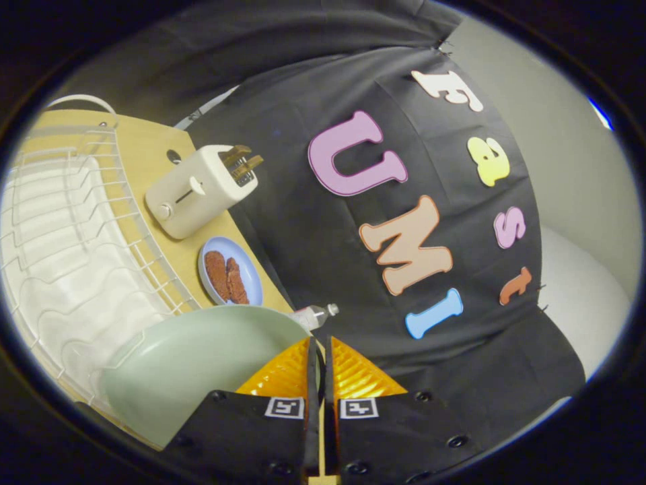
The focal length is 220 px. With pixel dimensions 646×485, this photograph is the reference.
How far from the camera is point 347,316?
32.06 inches

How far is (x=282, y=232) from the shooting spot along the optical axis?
2.449 ft

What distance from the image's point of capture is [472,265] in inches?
30.21

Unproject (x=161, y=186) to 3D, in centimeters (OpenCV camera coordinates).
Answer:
(-29.8, -12.2, 31.6)

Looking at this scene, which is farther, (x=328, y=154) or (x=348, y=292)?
(x=348, y=292)

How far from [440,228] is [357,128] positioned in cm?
50.6

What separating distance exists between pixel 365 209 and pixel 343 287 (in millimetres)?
327

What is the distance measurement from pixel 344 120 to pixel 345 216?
15.42 inches

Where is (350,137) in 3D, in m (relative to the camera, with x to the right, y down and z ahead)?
(0.091, -0.412, 0.668)

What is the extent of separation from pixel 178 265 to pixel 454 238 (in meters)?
0.877

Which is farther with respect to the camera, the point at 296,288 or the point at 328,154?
the point at 296,288

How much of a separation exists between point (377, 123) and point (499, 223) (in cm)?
69.6

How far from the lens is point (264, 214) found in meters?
0.733

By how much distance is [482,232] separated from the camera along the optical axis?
2.421 feet

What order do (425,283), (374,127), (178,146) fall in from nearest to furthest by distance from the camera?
(178,146) → (374,127) → (425,283)

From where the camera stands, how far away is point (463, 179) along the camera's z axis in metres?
0.694

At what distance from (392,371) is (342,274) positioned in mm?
682

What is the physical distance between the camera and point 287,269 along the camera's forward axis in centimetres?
77.5

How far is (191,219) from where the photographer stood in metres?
0.347

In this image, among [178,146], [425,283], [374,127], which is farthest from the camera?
[425,283]

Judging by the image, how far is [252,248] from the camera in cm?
76.2

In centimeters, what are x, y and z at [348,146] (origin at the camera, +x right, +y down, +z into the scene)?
(8.6, -37.2, 67.7)

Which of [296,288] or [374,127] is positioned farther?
[296,288]
